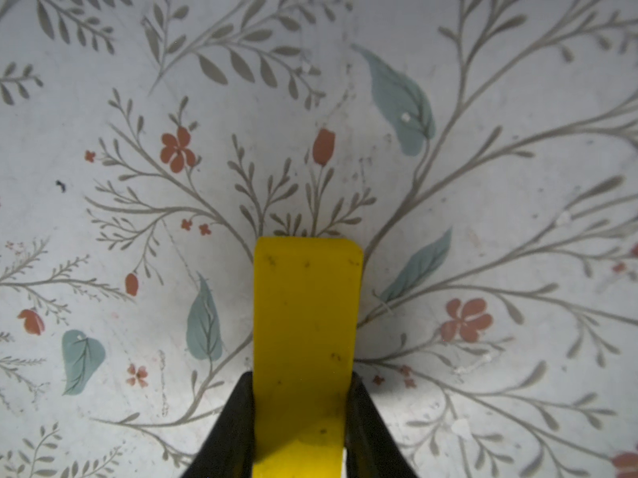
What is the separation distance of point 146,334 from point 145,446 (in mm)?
52

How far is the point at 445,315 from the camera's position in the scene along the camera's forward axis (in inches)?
3.52

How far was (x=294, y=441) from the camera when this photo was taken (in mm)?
82

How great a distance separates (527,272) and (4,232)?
0.606 feet

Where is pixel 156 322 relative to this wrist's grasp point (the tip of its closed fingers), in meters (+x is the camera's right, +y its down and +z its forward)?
(-0.057, -0.020, 0.004)

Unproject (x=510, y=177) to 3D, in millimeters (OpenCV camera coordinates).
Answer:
(54, -16, 79)

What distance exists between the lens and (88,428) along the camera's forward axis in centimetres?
11.4

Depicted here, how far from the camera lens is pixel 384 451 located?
63mm

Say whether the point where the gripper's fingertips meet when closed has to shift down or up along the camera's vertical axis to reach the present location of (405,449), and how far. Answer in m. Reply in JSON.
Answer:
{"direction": "down", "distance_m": 0.023}

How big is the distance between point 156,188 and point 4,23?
0.224 feet

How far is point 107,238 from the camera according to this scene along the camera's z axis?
0.307 ft

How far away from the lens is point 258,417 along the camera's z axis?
0.080m

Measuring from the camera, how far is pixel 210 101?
81 mm

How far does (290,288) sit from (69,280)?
0.306 feet

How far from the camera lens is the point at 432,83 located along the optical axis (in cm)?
7.5

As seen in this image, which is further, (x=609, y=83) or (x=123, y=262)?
(x=123, y=262)

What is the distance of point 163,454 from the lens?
11.4 centimetres

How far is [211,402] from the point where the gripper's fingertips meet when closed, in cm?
4.1

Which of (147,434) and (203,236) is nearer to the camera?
(203,236)

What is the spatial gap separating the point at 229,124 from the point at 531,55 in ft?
0.277

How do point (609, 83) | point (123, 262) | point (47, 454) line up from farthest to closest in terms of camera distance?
1. point (47, 454)
2. point (123, 262)
3. point (609, 83)

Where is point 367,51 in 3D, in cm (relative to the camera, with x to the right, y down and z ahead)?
(1.3, -4.9, 7.4)

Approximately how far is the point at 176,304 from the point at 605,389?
5.72 inches

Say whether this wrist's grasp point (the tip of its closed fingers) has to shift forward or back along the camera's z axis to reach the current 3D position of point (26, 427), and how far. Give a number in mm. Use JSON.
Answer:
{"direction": "forward", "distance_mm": 22}

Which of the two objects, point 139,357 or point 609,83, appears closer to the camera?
point 609,83

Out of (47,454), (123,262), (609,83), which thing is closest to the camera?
(609,83)

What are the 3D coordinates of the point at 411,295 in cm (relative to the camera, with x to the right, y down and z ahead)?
(3.0, 1.7, 8.9)
